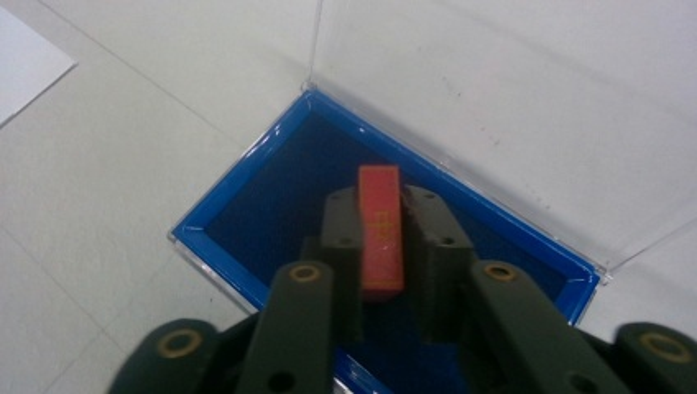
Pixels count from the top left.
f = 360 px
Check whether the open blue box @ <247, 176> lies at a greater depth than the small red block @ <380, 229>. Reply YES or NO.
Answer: YES
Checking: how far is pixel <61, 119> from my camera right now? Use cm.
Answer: 17.4 cm
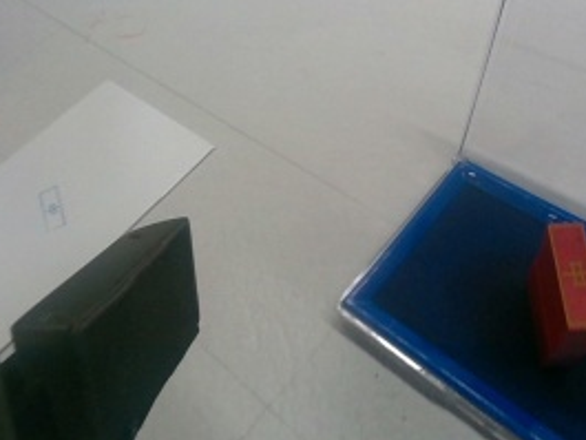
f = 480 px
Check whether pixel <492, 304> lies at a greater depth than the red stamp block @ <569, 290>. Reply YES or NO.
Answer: YES
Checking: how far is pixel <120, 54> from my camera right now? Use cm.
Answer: 33.3 cm
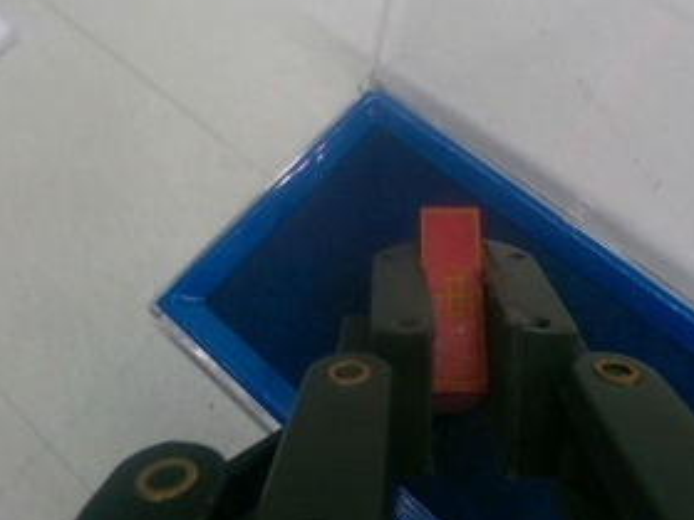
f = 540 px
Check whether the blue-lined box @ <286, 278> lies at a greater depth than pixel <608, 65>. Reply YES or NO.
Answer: NO
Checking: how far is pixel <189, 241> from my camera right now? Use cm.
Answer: 16.1 cm
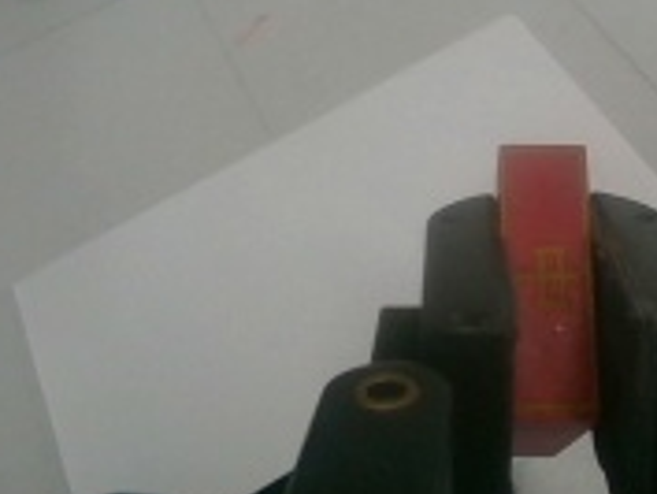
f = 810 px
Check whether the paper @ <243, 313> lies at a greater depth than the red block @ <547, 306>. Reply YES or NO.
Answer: YES
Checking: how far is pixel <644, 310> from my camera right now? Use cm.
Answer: 7.4 cm
